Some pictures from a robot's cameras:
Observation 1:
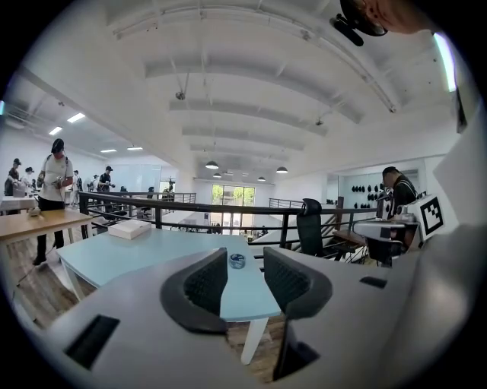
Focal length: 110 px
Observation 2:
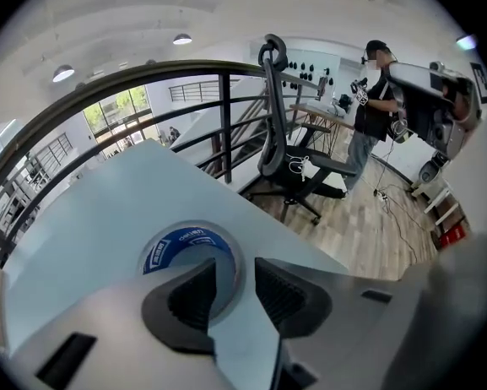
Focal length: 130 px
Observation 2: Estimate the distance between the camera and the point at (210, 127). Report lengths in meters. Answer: 2.29m
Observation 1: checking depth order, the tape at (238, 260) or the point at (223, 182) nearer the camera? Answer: the tape at (238, 260)
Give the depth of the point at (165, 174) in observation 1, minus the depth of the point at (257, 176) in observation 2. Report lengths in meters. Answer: 3.51m
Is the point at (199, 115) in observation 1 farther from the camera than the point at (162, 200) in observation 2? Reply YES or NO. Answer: YES
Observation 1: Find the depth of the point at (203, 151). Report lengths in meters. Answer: 5.64m
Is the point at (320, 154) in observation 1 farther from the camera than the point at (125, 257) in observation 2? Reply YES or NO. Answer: YES
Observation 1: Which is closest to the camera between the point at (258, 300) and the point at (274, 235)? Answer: the point at (258, 300)
